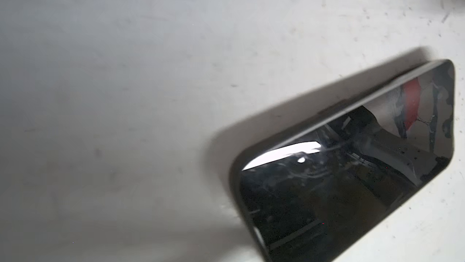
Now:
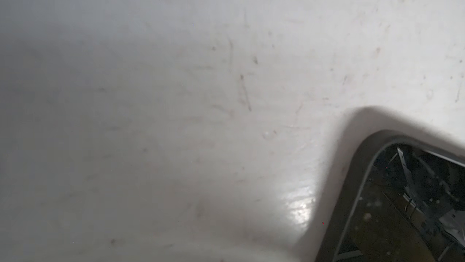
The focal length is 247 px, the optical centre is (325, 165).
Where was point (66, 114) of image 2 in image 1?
out of view
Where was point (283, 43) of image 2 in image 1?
out of view
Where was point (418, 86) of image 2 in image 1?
out of view
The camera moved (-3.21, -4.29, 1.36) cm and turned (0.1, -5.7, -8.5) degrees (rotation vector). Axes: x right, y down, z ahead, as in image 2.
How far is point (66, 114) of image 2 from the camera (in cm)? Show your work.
In image 1: out of view, so can't triangulate
Depth ≈ 5.3 cm
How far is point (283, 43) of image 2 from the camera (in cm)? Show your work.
In image 1: out of view, so can't triangulate
Depth ≈ 6.7 cm
